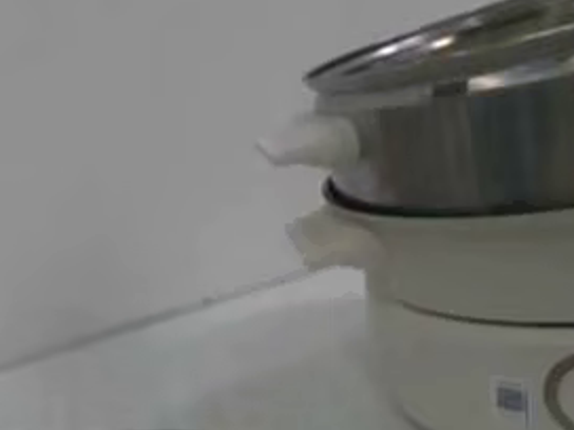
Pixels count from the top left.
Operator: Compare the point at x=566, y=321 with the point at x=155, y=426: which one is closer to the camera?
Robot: In the comparison between the point at x=566, y=321 and the point at x=155, y=426, the closer to the camera is the point at x=566, y=321.
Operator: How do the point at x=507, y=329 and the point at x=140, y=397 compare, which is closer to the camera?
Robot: Measured from the camera, the closer of the point at x=507, y=329 and the point at x=140, y=397 is the point at x=507, y=329.
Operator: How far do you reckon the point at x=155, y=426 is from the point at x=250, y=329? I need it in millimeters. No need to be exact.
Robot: The real-world distance between the point at x=155, y=426 and the point at x=250, y=329 is approximately 166 mm.
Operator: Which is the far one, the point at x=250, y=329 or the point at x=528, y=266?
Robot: Seen from the camera, of the point at x=250, y=329 and the point at x=528, y=266 the further one is the point at x=250, y=329.
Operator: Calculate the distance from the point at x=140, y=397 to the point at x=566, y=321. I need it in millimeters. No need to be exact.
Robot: The straight-line distance between the point at x=140, y=397 and the point at x=566, y=321 is 346 mm.
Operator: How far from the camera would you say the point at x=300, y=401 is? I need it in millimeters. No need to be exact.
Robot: The distance from the camera to the point at x=300, y=401 is 508 mm.
